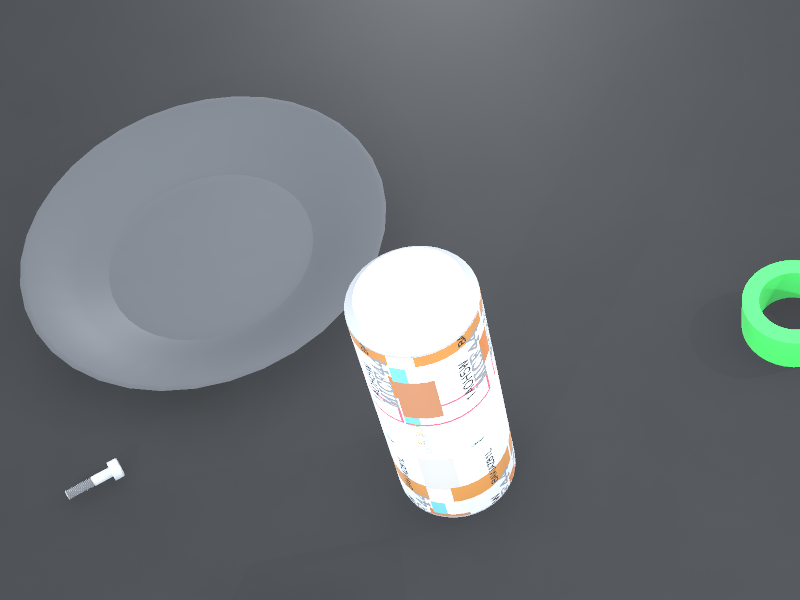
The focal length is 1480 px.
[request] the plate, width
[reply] Roughly 191 millimeters.
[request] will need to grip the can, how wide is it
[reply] That'd be about 51 millimeters.
